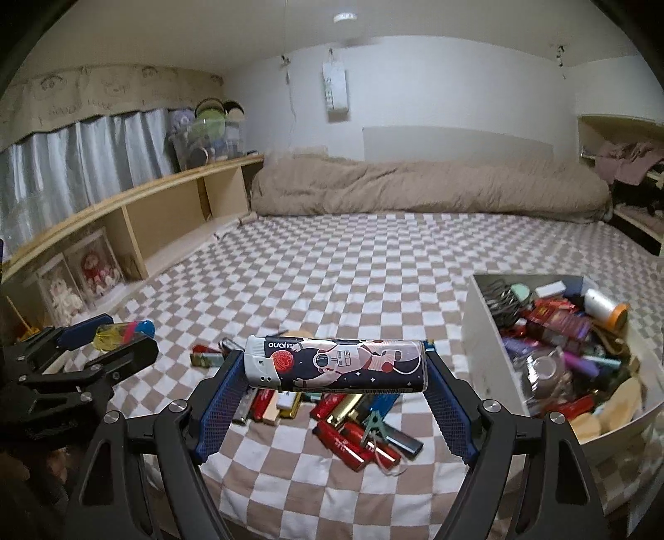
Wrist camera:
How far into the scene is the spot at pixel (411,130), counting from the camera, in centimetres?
It's 113.6 cm away.
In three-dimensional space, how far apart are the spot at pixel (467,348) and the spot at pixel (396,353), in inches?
Roughly 12.6 in.
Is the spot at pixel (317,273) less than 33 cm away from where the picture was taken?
No.
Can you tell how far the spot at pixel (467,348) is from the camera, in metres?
Estimated at 0.358 m.
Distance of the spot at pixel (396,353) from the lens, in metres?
I'd say 0.106 m.
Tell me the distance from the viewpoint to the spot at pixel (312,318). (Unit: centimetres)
50.6 cm.
